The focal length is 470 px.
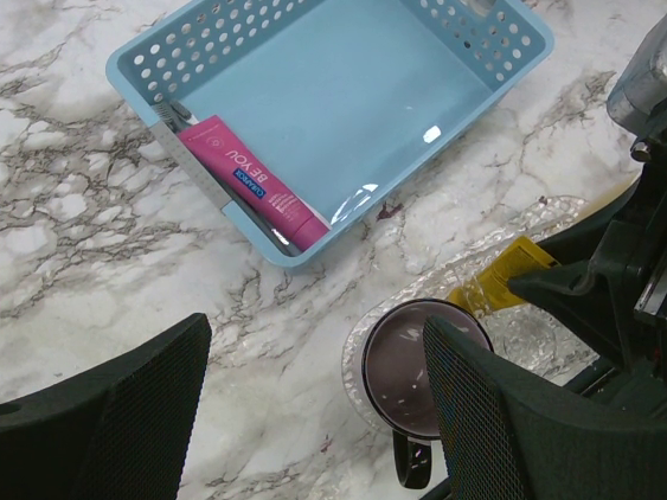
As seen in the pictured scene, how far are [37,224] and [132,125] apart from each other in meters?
0.12

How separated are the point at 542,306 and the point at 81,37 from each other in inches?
17.99

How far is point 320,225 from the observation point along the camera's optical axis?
14.90 inches

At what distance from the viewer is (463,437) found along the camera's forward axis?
101 millimetres

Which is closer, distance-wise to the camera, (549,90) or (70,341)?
(70,341)

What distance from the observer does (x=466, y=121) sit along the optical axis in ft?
1.15

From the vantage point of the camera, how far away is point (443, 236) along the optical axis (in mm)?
414

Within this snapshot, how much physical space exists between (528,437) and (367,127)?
392mm

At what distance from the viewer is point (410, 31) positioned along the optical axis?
1.523 ft

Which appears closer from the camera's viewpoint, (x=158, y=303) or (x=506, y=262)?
(x=506, y=262)

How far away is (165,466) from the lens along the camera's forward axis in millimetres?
110

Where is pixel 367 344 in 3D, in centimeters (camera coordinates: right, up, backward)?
(2.2, -6.0, -29.5)

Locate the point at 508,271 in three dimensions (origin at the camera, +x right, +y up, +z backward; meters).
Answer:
(0.107, -0.014, -0.283)

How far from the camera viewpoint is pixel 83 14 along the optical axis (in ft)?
1.46

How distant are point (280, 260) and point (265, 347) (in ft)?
0.33

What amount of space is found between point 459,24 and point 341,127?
145 millimetres

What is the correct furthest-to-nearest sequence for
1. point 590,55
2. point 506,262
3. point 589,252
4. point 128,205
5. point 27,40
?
point 590,55
point 27,40
point 128,205
point 506,262
point 589,252

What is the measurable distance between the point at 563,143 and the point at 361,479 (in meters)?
0.36

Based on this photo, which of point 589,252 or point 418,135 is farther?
point 418,135

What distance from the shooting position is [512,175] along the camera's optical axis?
0.43m

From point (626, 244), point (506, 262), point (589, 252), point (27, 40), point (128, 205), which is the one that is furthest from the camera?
point (27, 40)

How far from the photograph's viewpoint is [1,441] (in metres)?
0.06

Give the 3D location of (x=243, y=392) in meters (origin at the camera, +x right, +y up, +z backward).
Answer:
(-0.072, -0.114, -0.367)
